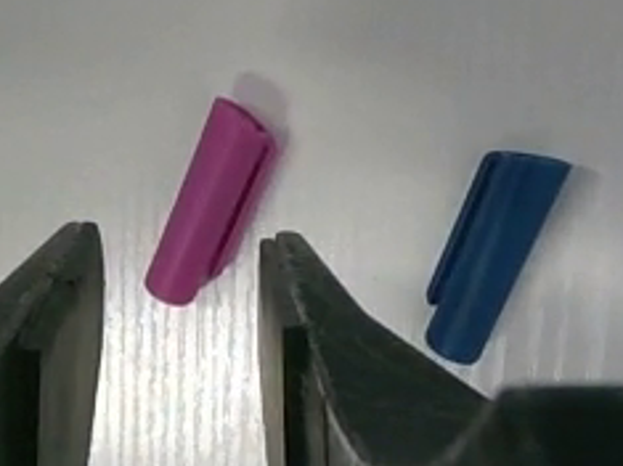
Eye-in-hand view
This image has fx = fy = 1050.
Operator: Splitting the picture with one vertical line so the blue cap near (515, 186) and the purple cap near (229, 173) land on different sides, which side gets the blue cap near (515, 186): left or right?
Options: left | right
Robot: right
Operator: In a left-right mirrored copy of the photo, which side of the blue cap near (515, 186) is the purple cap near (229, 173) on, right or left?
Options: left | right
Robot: right
